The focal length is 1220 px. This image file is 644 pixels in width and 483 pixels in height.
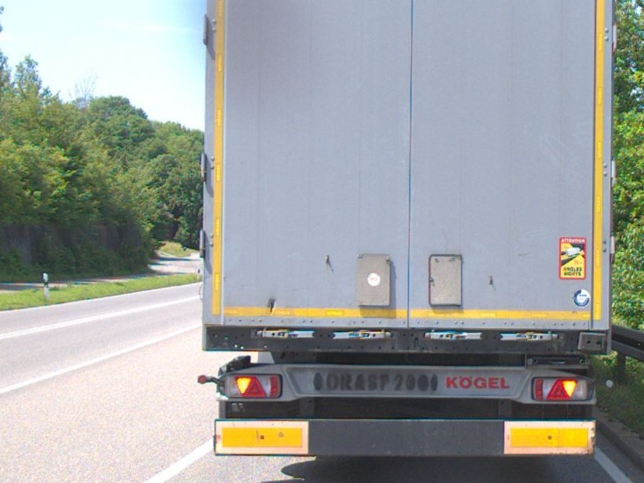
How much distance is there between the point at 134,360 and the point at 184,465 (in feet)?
32.6

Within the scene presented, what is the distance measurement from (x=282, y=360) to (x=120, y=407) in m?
3.67

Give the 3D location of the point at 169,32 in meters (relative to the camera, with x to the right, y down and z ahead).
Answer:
(-0.89, -1.19, 7.46)

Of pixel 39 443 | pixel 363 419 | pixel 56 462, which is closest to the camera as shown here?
pixel 363 419

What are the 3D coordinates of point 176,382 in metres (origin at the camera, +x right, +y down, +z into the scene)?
(-1.83, 1.71, 15.80)

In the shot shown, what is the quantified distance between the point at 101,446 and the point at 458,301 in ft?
13.1

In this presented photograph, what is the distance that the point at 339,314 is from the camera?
7495mm

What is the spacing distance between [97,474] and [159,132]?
2693 millimetres

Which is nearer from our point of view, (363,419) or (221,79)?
(221,79)

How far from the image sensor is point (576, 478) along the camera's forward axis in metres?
7.74

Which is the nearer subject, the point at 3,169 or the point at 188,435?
the point at 188,435

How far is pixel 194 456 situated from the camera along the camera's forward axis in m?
9.78

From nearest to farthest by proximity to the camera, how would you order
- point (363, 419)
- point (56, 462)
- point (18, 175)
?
point (363, 419)
point (56, 462)
point (18, 175)

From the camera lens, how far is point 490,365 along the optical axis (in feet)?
29.9

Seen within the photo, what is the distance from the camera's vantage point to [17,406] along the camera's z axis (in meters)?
13.2

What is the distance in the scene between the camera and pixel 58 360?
19.1 meters

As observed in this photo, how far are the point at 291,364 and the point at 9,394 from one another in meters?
5.46

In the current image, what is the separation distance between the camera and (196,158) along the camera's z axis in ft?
24.9

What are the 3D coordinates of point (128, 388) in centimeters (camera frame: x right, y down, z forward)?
(-232, 170, 1511)

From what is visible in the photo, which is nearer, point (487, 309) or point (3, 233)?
point (487, 309)

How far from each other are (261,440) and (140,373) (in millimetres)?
9534

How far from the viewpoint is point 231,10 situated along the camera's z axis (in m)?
7.79

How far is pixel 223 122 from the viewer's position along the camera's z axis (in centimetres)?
759
